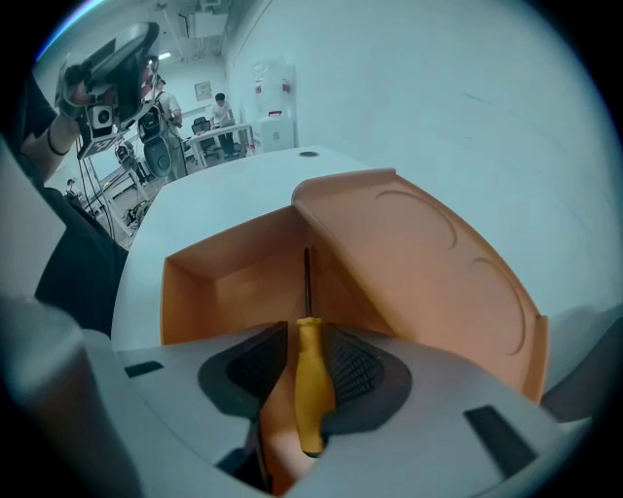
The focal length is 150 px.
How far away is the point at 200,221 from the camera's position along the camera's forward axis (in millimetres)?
233

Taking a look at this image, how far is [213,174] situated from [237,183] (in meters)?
0.137

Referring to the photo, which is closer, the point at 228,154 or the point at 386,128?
the point at 386,128

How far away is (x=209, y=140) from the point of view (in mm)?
2736

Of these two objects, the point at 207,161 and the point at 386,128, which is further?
the point at 207,161

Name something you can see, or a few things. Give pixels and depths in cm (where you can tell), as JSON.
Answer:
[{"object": "screwdriver", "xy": [312, 403]}, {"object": "box", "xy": [225, 276], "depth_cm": 17.1}]

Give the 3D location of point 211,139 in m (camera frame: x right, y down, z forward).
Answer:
(-2.473, -2.814, 2.766)

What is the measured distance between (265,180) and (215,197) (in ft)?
0.392

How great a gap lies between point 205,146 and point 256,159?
161.44 inches

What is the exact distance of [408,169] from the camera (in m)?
0.470

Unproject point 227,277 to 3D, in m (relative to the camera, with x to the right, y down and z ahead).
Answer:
(-0.105, 0.035, 0.171)

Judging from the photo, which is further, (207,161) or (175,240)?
(207,161)

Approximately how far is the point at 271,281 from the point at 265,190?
0.209 meters

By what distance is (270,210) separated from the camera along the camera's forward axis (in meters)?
0.245

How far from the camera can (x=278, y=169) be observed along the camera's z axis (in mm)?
355

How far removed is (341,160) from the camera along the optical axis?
1.326 feet

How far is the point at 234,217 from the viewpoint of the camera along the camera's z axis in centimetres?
23.5

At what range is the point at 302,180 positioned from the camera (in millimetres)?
315
